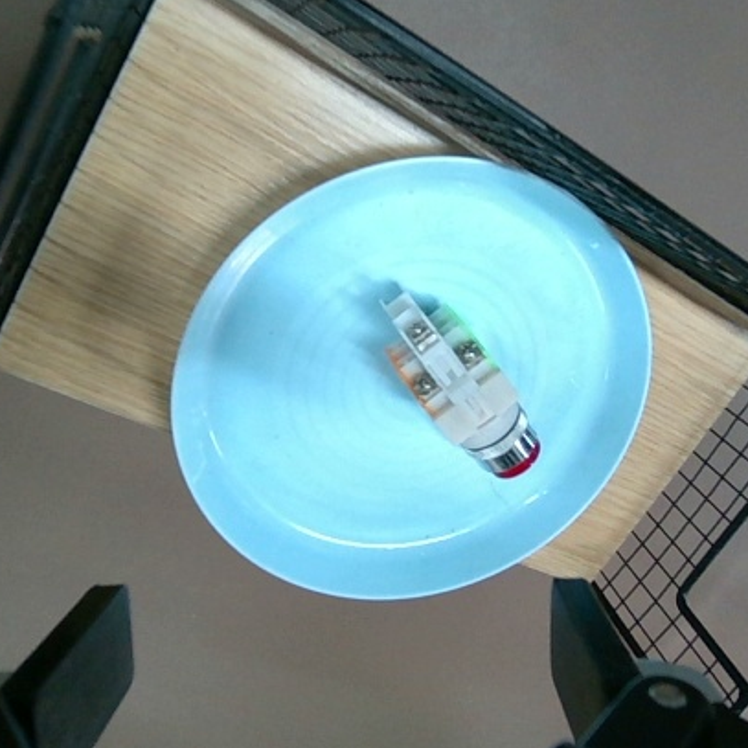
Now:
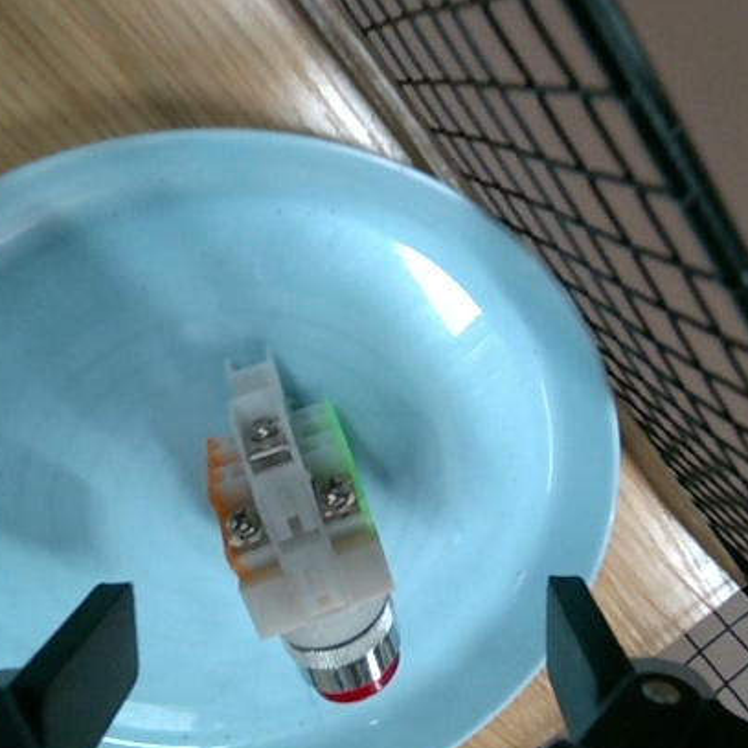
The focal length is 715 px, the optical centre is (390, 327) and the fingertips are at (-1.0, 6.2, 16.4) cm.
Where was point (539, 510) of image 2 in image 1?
[603, 330]
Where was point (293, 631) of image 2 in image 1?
[469, 438]
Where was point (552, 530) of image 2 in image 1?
[616, 341]
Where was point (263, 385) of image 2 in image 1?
[407, 306]
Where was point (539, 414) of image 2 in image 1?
[581, 270]
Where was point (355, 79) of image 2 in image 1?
[397, 110]
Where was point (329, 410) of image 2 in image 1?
[448, 309]
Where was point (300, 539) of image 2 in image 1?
[456, 382]
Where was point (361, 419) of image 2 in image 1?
[470, 309]
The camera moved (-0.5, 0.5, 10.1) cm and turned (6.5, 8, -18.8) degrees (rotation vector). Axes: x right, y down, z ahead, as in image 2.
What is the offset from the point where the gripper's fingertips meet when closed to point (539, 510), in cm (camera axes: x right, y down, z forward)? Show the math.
Same point in image 1: (603, 330)
Lens distortion: small
Without the rotation = (603, 330) rotated by (-6.5, -8, 18.8) degrees = (476, 460)
Disparity in x = 476 - 539 = -63 px
Pixels from centre = 476 - 390 = 86 px
Depth = (focal length × move right - pixels from centre × move ahead) / disparity = (715 × (-0.5) - 86 × 10.1) / (-63) = (-357.5 - 868.6) / (-63) = -1226.1 / (-63) = 19.5 cm
Right of the camera = (x - centre x) × depth / focal length = (539 - 390) × 19.5 / 715 = 4.1 cm
Down from the camera = (y - centre y) × depth / focal length = (510 - 327) × 19.5 / 715 = 5.0 cm
Offset = (right, down, depth) - fingertips = (4.1, 5.0, 19.5) - (-1.0, 6.2, 16.4) = (5.1, -1.2, 3.1) cm
Between the fingers? no
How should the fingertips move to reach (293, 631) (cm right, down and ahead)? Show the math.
Same point in image 1: (469, 438)
Lens distortion: small
Without the rotation = (469, 438) rotated by (-6.5, -8, 18.8) degrees = (317, 525)
Disparity in y = 525 - 631 = -106 px
Pixels from centre = 525 - 327 = 198 px
Depth = (focal length × move down - pixels from centre × move ahead) / disparity = (715 × 0.5 - 198 × 10.1) / (-106) = (357.5 - 1999.8) / (-106) = -1642.3 / (-106) = 15.5 cm
Right of the camera = (x - centre x) × depth / focal length = (293 - 390) × 15.5 / 715 = -2.1 cm
Down from the camera = (y - centre y) × depth / focal length = (631 - 327) × 15.5 / 715 = 6.6 cm
Offset = (right, down, depth) - fingertips = (-2.1, 6.6, 15.5) - (-1.0, 6.2, 16.4) = (-1.1, 0.4, -0.9) cm
Between the fingers? yes
